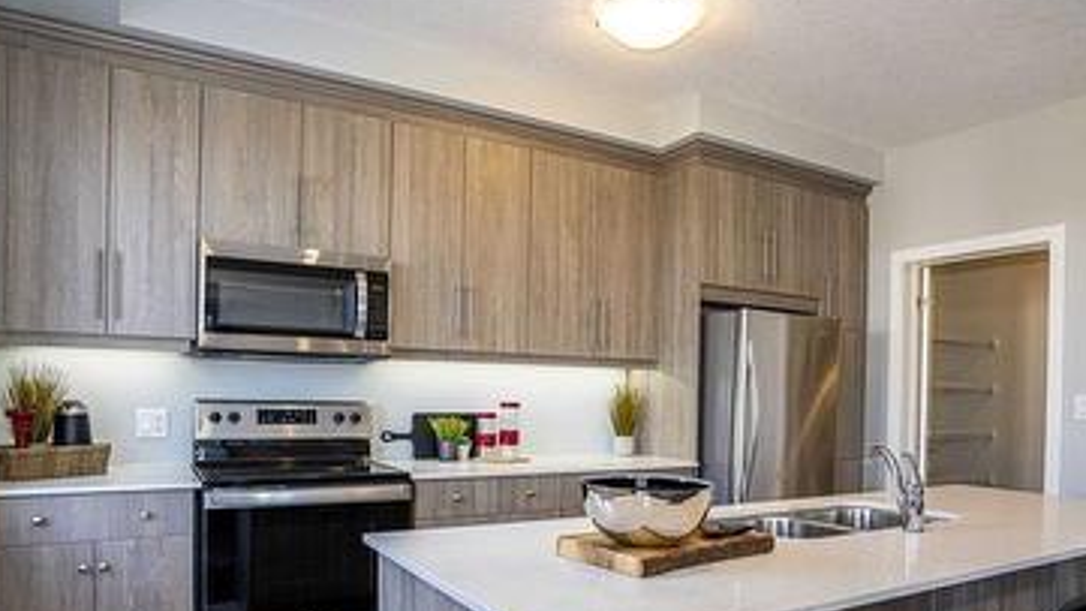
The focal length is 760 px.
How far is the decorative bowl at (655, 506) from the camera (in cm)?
155.8
